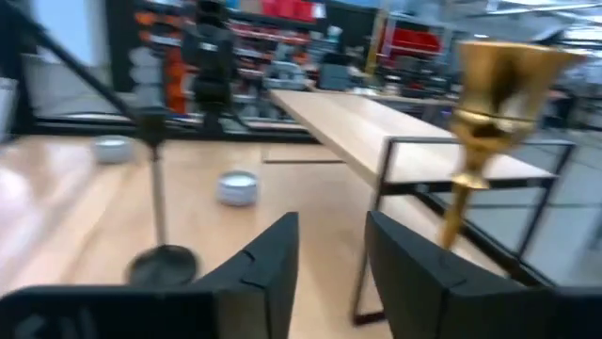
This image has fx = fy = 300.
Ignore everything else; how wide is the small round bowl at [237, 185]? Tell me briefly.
Something like 5.7 centimeters.

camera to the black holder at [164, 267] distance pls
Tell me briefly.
Its depth is about 30.5 centimeters.

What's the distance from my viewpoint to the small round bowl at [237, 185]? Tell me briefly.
It's 43.9 centimeters away.

